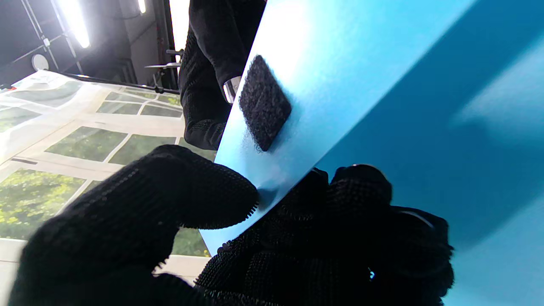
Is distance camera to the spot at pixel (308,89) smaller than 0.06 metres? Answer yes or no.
no
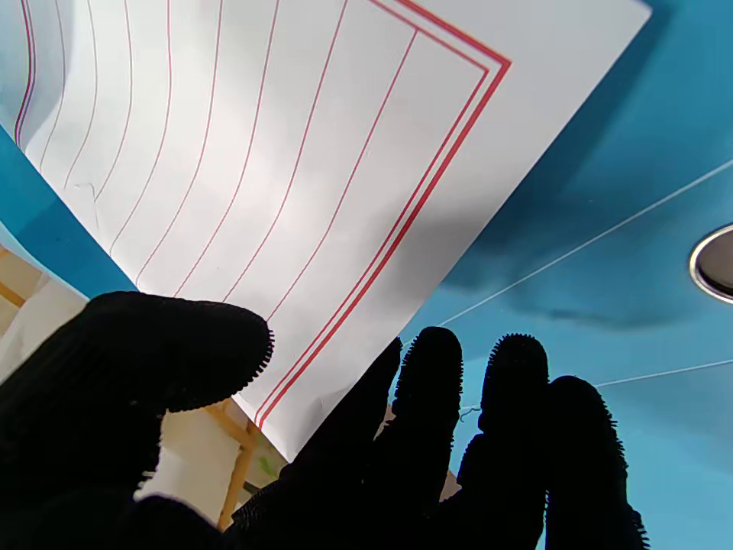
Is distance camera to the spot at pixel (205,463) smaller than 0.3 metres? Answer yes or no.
no
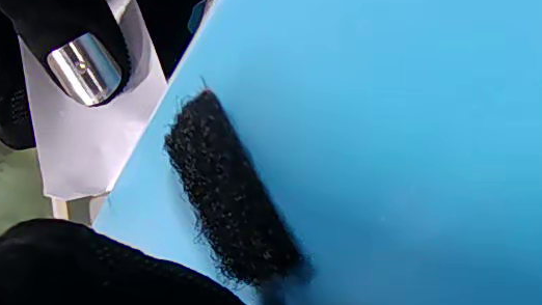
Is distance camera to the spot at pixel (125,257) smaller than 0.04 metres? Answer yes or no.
no
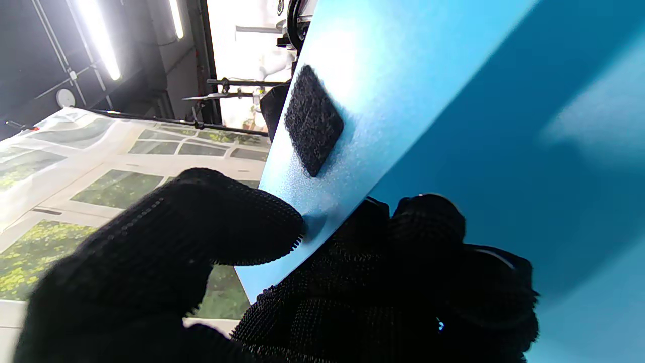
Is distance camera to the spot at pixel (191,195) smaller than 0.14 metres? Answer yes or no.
yes
